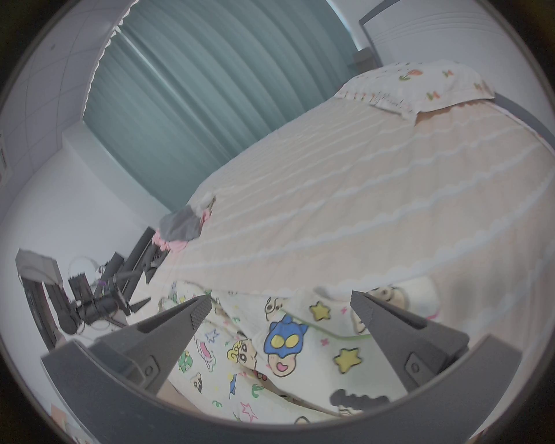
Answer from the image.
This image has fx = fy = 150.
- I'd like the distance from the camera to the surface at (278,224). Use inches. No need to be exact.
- Maybe 12 in.
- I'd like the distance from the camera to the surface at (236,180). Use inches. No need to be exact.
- Maybe 28 in.
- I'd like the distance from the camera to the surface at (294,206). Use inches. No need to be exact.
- Maybe 12 in.
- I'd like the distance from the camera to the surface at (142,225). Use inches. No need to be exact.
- Maybe 74 in.
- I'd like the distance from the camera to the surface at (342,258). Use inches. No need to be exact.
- Maybe 7 in.
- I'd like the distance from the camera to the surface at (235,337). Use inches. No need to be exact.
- Maybe 6 in.
